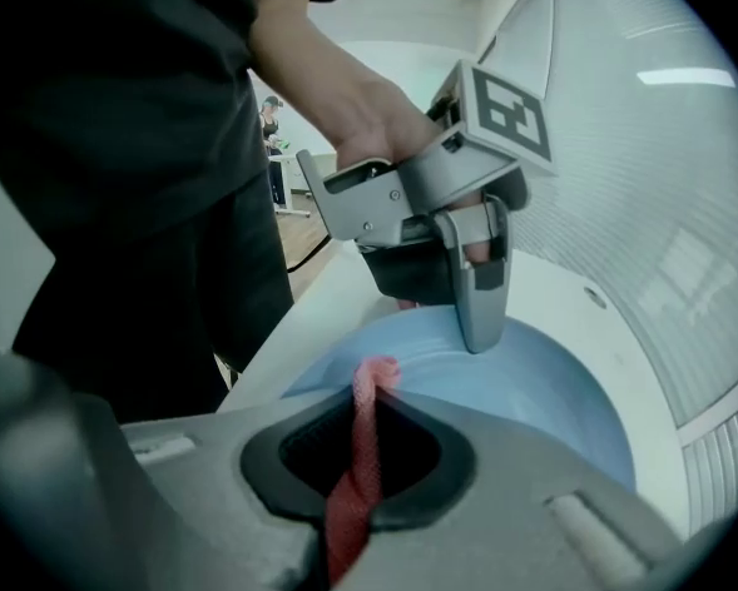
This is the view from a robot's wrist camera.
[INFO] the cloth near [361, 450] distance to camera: 62 millimeters
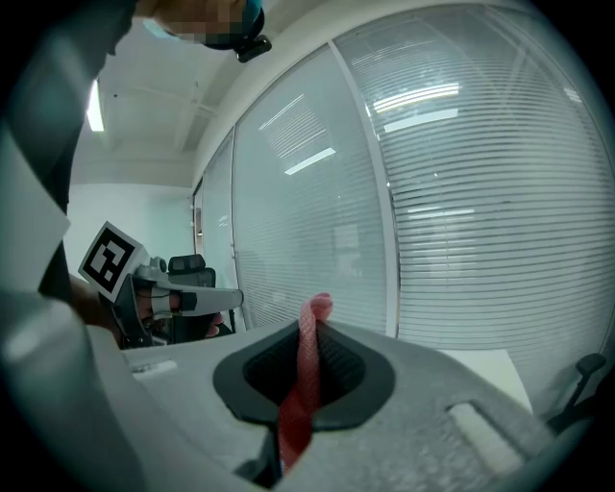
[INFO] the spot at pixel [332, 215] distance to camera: 557 millimeters
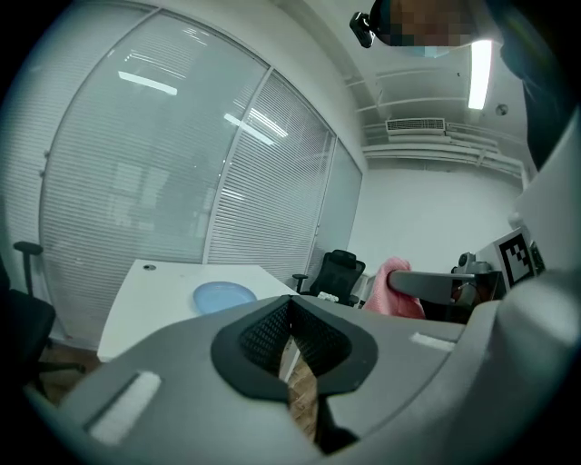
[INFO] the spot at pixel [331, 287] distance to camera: 1482 millimeters
